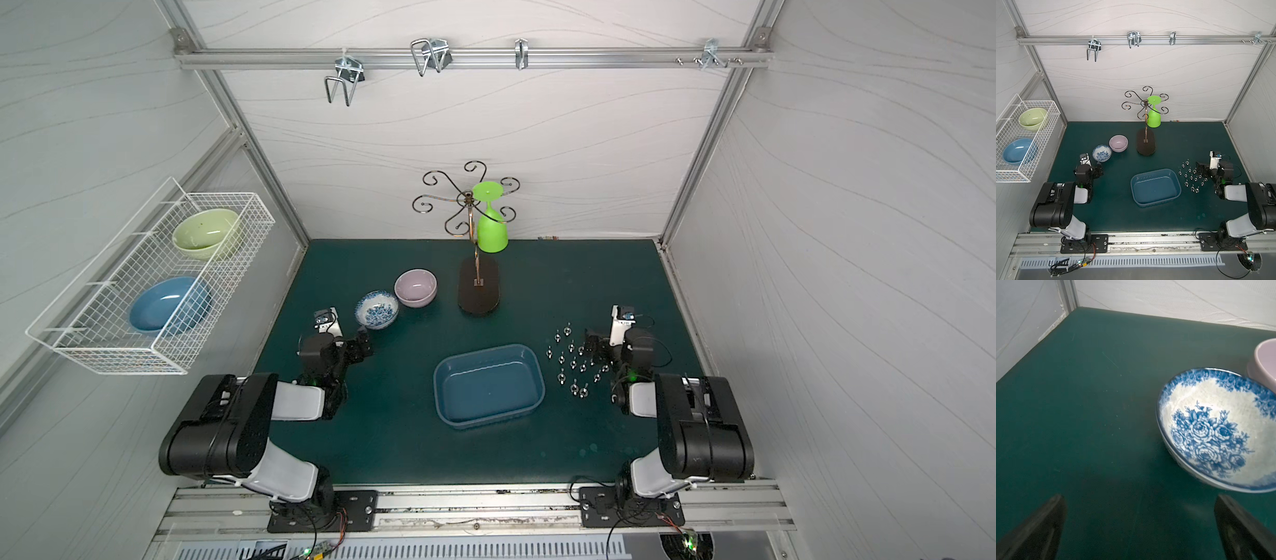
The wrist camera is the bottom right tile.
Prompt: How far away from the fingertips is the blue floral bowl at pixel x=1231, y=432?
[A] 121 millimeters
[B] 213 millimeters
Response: [A]

